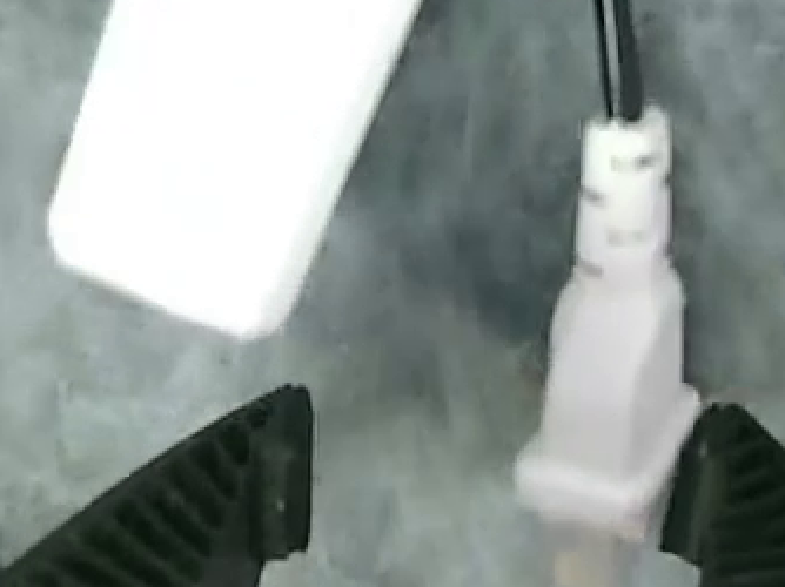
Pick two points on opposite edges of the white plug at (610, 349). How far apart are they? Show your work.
Physical size ≈ 1.6 cm
Edges: (550, 337), (683, 364)
Size in pixels = √((683 - 550)² + (364 - 337)²) = 136 px
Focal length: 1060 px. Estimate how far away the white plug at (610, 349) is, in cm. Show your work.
Distance from the camera = focal length · physical size / size in pixels = 1060 · 1.6 / 136 = 12.5 cm
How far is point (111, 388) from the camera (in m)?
0.128
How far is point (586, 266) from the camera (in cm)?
11.6
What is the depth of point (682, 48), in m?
0.112
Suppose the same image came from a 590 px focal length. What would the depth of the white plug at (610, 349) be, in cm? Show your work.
Distance from the camera = focal length · physical size / size in pixels = 590 · 1.6 / 136 = 6.9 cm
